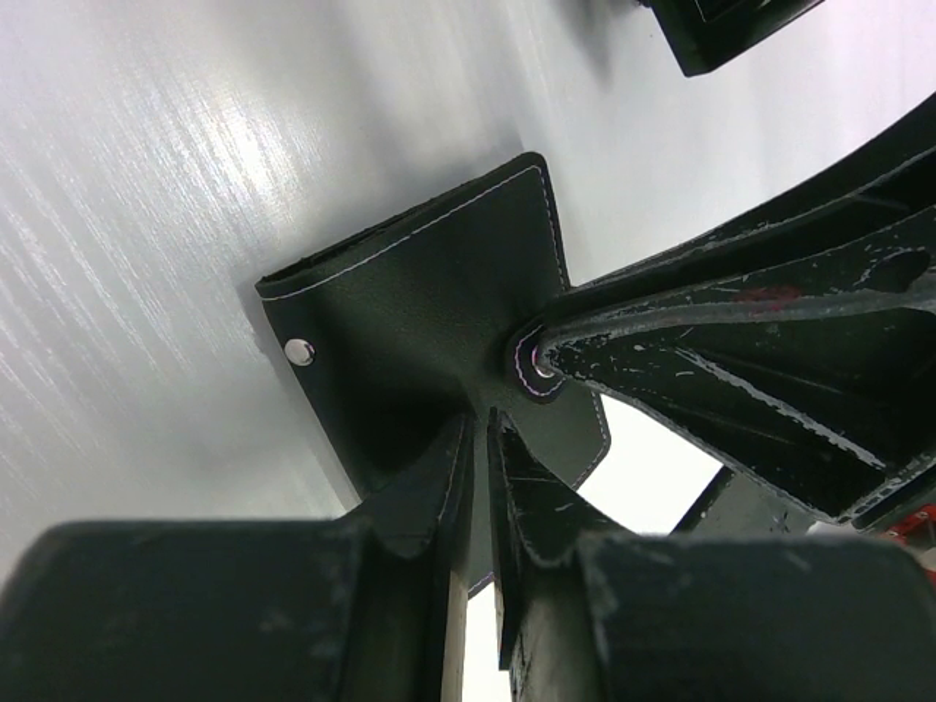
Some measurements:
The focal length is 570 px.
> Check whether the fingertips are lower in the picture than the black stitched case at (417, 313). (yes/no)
Yes.
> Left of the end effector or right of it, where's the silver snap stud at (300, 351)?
The answer is left.
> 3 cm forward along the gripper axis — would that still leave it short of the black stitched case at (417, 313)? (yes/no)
No.
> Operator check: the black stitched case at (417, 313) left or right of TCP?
Left, I think.
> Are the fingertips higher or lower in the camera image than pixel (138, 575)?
The fingertips are higher in the camera image.
